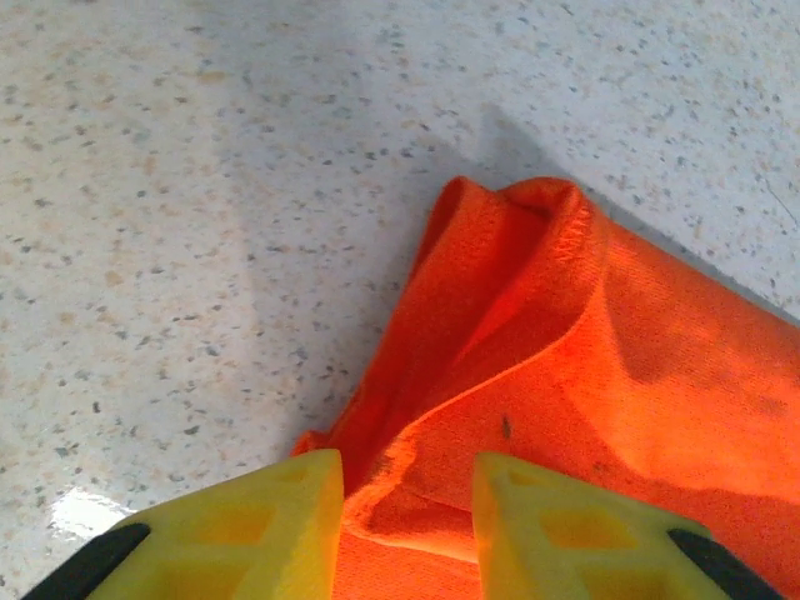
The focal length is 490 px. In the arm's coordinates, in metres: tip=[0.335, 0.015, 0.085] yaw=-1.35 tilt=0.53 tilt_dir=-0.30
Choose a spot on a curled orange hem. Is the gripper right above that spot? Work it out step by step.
Curled orange hem: pixel (525, 338)
Where the gripper would land: (356, 409)
Gap right in the picture ~ 0.047 m
Gap up in the picture ~ 0.022 m
Picture right, in the arm's axes = (cos(yaw), sin(yaw)) = (cos(-1.35), sin(-1.35)) = (0.219, -0.976)
Picture up, in the arm's axes = (-sin(yaw), cos(yaw)) = (0.976, 0.219)
Move = gap right * picture right + gap up * picture up = 0.047 * (0.219, -0.976) + 0.022 * (0.976, 0.219) = (0.032, -0.041) m
Target = tip + move = (0.335, 0.015) + (0.032, -0.041) = (0.367, -0.026) m
Length of the move = sqrt(0.032**2 + (-0.041)**2) = 0.052 m
Lined up (within 0.02 m)? 0.052 >= 0.02, so no
